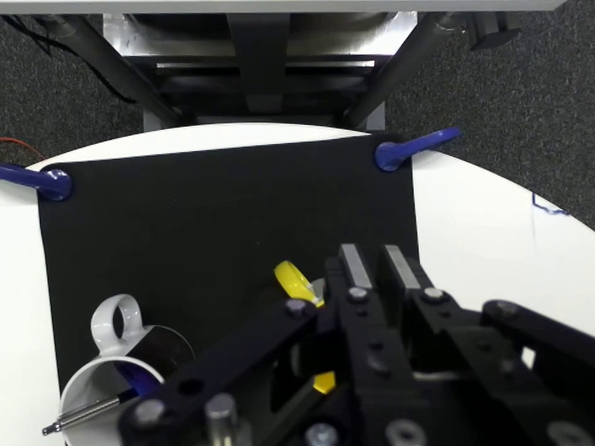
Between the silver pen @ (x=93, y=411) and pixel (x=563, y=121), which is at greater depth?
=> pixel (x=563, y=121)
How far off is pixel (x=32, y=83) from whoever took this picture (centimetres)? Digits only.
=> 112.3
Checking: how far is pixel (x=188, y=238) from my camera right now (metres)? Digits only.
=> 0.426
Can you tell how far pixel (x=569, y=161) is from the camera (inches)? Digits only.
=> 47.2
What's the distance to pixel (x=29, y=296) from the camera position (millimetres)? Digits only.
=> 419
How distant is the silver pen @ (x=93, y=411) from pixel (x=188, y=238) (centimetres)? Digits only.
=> 16.9
